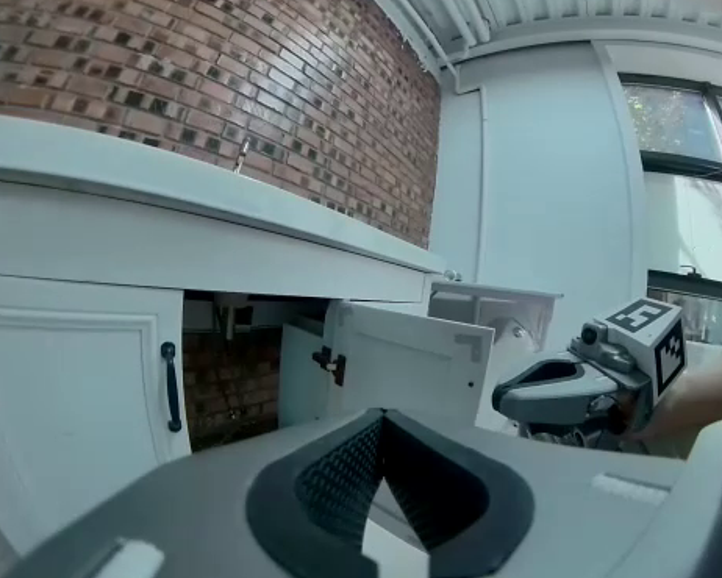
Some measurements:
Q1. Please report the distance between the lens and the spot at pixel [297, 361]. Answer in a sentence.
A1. The camera sees the spot at pixel [297, 361] at a depth of 577 mm.

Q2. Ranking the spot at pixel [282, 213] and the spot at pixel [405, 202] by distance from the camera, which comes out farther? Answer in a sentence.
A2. Given the spot at pixel [282, 213] and the spot at pixel [405, 202], the farther one from the lens is the spot at pixel [405, 202].

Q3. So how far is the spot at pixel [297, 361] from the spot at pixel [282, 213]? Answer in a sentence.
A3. A string stretched from the spot at pixel [297, 361] to the spot at pixel [282, 213] would measure 399 mm.

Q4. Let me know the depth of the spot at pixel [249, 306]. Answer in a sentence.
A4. The z-distance from the camera to the spot at pixel [249, 306] is 715 mm.

